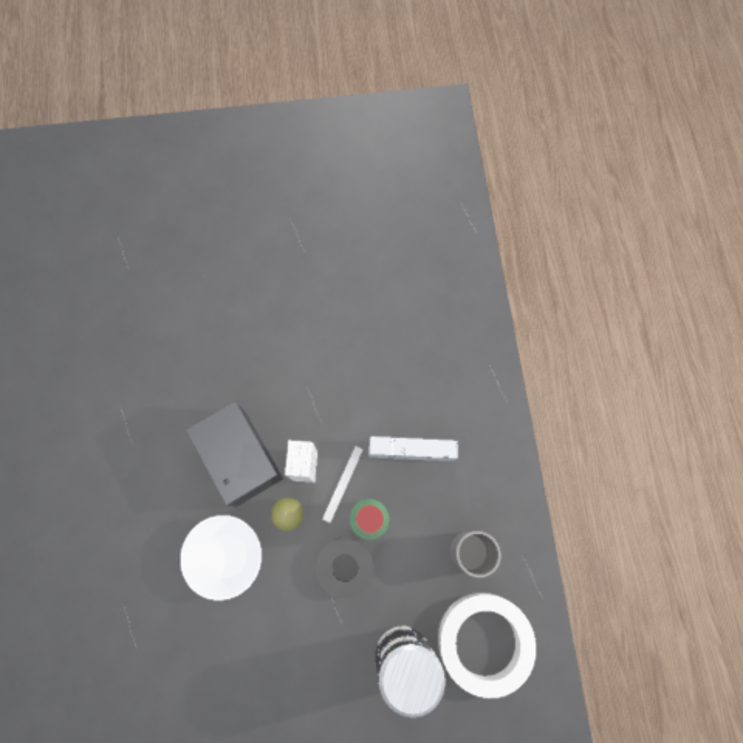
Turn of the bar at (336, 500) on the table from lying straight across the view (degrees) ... 66
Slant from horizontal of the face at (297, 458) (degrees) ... 0
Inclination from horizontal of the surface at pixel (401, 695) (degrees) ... 0
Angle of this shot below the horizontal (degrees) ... 75
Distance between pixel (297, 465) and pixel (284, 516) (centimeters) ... 8.2
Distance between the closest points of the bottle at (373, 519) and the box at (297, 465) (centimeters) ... 6.0
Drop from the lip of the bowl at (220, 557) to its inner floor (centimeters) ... 2.6
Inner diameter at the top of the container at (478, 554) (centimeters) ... 4.5
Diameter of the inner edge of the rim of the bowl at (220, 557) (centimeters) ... 9.2
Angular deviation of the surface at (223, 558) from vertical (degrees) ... 90
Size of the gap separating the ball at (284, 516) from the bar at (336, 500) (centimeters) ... 2.6
